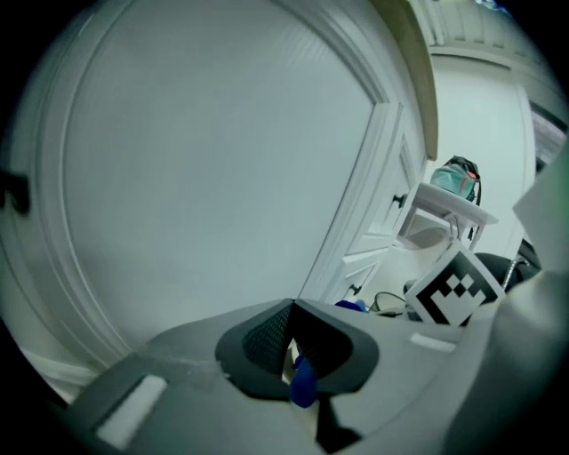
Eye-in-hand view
Is the spot at pixel column 208, row 244 at less than 20 cm from the camera?
Yes

Is the spot at pixel column 305, row 108 at less than 4 cm from the camera?
No

Is the broad plain cabinet door at column 213, row 160 at less than 10 cm from the camera?
Yes

Is the spot at pixel column 367, row 236 at less than 40 cm from the camera?
Yes

Is the spot at pixel column 382, row 166 at less than 10 cm from the camera?
No

Is the spot at pixel column 270, row 273 at less than 30 cm from the camera?
Yes

Give me the direct distance from the spot at pixel column 382, row 166 to the broad plain cabinet door at column 213, row 160. Answer in cm. Answer in a sentence.
The broad plain cabinet door at column 213, row 160 lies at a distance from the spot at pixel column 382, row 166 of about 17.0 cm.

Depth to the spot at pixel column 308, row 107, please. Answer in cm. Answer in a sentence.
The spot at pixel column 308, row 107 appears at a camera distance of 6.4 cm.

